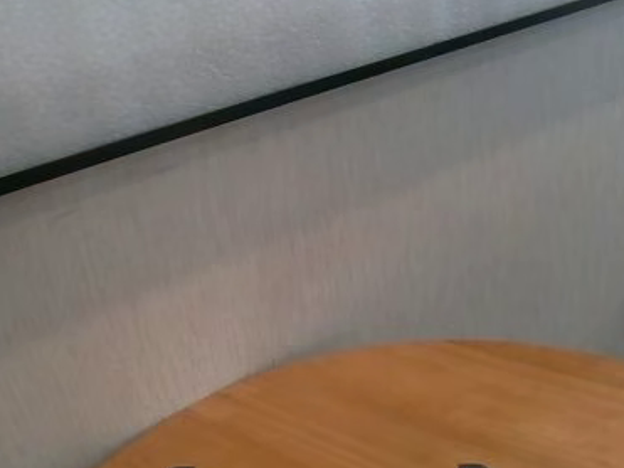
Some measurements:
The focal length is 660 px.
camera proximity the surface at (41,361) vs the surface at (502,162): surface at (41,361)
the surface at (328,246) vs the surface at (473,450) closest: surface at (473,450)
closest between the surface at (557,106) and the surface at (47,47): surface at (47,47)
